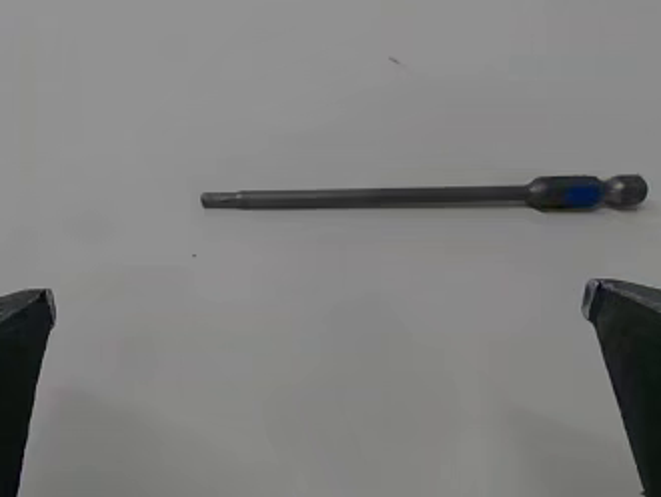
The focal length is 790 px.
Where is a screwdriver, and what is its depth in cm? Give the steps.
Location: (623, 191)
Opposite edges: (201, 202), (645, 192)
Apparent span = √((645 - 201)² + (202 - 192)²) = 444 px
Real span ≈ 8.4 cm
Distance from the camera = focal length · real span / apparent span = 790 · 8.4 / 444 = 14.9 cm
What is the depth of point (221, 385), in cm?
11.9
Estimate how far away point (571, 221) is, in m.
0.149
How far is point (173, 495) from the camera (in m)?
0.106
